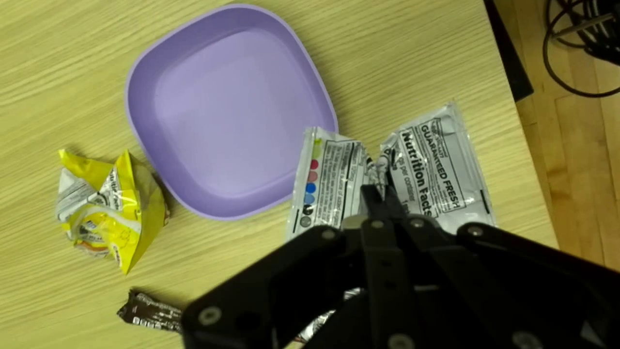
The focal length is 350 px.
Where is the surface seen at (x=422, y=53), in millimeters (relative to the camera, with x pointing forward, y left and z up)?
(333, -102, 111)

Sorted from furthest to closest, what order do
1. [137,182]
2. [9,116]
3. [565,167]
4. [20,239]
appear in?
[565,167], [20,239], [9,116], [137,182]

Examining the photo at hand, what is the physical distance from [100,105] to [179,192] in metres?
0.124

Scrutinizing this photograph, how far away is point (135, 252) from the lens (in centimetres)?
32.6

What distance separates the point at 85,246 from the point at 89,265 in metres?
0.085

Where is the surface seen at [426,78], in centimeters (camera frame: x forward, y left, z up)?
(33.8, -10.8, 8.8)

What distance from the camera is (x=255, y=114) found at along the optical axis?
1.169 ft

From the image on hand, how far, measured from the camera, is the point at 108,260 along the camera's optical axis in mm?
411

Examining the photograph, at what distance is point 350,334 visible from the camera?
0.080 m

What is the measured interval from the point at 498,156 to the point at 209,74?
0.976ft

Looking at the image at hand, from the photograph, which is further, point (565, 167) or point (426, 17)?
point (565, 167)

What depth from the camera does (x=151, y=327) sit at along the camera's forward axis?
399 millimetres

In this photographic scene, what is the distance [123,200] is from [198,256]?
0.126m

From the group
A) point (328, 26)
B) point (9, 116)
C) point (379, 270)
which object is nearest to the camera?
point (379, 270)

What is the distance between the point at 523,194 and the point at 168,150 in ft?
1.198

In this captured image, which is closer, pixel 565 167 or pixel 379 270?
pixel 379 270

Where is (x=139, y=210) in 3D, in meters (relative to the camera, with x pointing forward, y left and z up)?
(0.308, 0.151, -0.035)

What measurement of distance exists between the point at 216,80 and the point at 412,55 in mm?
192

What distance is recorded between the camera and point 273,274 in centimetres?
10.0

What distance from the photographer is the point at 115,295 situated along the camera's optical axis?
1.385ft

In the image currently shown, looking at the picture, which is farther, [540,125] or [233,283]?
[540,125]

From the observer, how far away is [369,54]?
1.105ft

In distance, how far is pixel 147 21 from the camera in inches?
13.53
